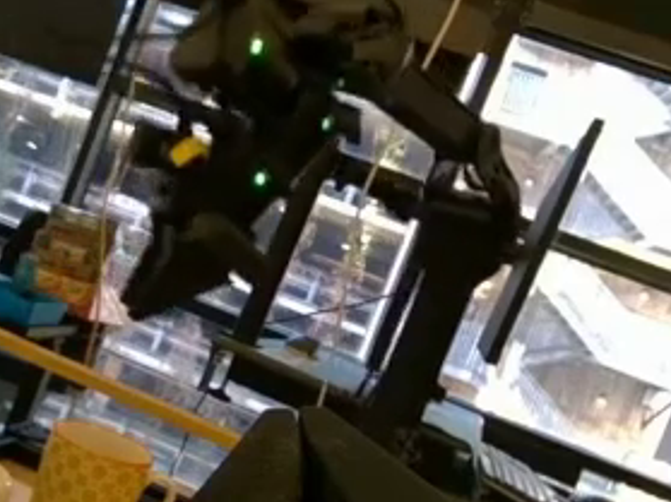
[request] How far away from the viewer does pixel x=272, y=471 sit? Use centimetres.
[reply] 8.1 cm
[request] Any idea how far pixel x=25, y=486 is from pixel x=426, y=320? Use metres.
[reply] 0.414 m
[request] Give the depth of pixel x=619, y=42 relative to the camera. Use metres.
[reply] 3.208 m
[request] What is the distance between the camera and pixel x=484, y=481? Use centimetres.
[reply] 122.7 cm
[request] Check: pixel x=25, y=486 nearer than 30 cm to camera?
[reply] Nope
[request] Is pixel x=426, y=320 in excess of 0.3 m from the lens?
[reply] Yep
